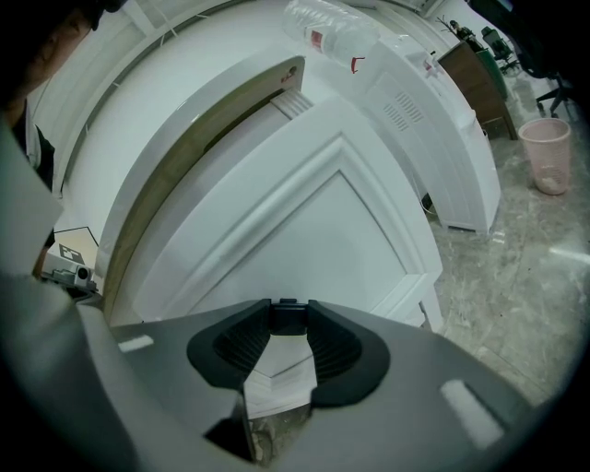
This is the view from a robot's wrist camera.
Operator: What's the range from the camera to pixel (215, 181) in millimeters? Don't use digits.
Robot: One hundred seventy-eight millimetres.
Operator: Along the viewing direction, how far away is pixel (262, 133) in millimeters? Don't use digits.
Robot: One hundred seventy-eight millimetres.
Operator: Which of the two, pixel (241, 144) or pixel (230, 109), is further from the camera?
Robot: Pixel (241, 144).
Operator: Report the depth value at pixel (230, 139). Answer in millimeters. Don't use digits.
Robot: One hundred seventy-five millimetres.
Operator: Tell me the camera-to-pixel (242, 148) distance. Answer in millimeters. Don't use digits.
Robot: One hundred seventy-eight millimetres.
